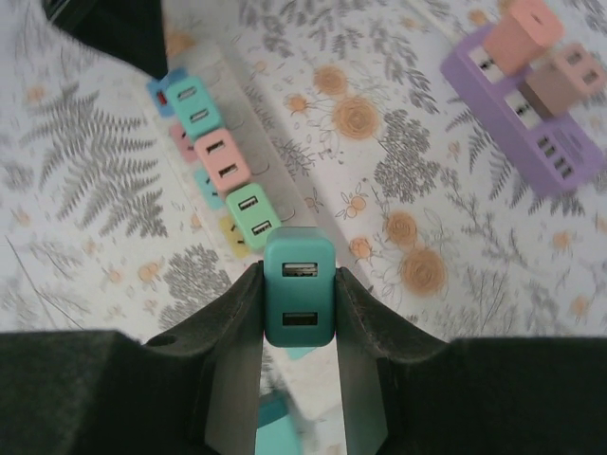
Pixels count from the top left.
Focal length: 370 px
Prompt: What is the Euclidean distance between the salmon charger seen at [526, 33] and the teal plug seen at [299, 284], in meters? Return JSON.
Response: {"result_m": 0.279}

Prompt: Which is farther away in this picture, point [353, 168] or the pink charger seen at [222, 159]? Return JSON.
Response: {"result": "point [353, 168]"}

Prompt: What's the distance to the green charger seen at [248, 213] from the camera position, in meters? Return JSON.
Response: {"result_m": 0.237}

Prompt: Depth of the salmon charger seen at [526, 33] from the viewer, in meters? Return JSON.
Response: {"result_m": 0.278}

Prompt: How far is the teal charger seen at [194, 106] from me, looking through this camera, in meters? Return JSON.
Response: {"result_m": 0.246}

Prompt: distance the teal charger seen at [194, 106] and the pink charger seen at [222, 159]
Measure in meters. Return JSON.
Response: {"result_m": 0.041}

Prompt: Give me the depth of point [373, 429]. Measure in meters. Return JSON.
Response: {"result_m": 0.069}

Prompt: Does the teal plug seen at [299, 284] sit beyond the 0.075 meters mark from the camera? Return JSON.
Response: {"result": true}

